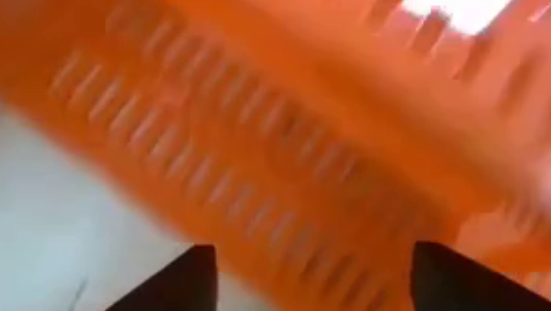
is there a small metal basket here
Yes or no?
No
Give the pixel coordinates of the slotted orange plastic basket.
(307, 106)
